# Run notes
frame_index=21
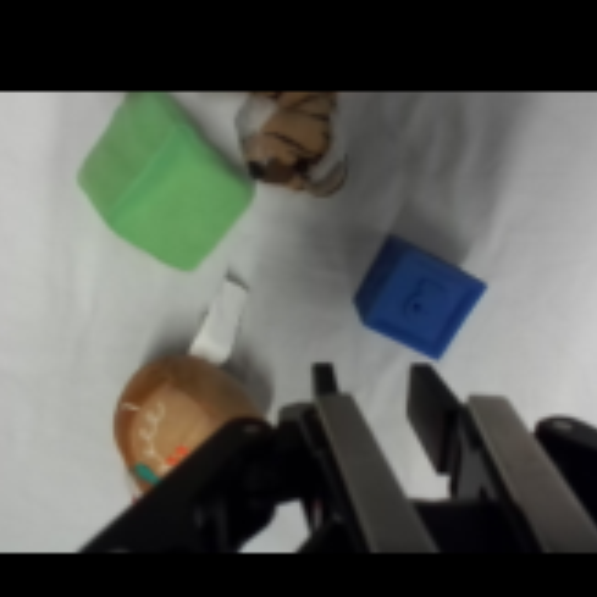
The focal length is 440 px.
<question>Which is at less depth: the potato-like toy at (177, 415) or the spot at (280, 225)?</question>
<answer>potato-like toy at (177, 415)</answer>
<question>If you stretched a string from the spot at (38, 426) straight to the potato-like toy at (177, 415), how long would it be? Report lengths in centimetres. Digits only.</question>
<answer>16.7</answer>
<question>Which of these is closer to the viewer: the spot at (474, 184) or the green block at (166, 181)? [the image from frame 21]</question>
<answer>green block at (166, 181)</answer>
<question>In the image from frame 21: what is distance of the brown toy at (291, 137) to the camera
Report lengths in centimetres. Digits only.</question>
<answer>24.8</answer>
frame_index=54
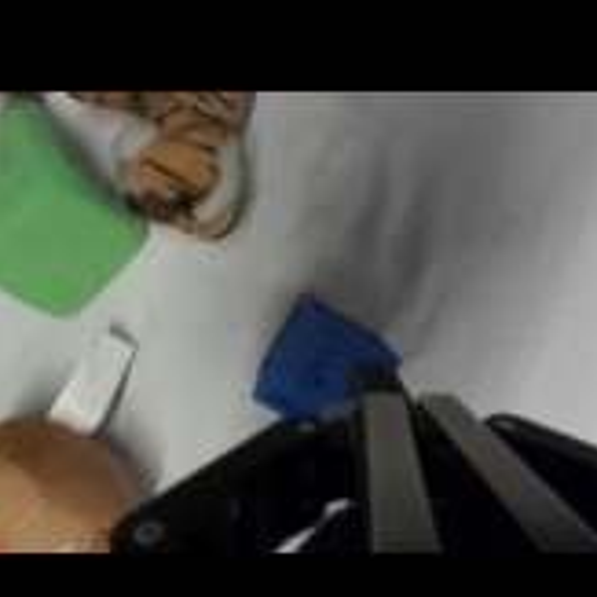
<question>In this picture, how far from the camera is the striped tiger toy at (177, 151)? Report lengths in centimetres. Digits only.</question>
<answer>20.3</answer>
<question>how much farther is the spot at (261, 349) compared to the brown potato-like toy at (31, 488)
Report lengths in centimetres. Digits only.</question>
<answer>6.0</answer>
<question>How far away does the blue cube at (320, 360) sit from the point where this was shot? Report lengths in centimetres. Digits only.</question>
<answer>20.9</answer>
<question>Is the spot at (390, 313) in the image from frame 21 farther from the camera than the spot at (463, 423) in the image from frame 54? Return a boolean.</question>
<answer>True</answer>
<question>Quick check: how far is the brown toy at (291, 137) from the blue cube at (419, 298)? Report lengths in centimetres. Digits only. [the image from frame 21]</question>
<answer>11.6</answer>
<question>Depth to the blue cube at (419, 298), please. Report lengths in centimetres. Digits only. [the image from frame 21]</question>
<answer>26.2</answer>
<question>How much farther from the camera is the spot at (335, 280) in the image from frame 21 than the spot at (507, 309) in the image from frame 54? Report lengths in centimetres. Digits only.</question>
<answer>5.7</answer>
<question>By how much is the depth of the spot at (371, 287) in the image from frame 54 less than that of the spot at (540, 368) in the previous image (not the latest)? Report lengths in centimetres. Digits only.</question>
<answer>7.2</answer>
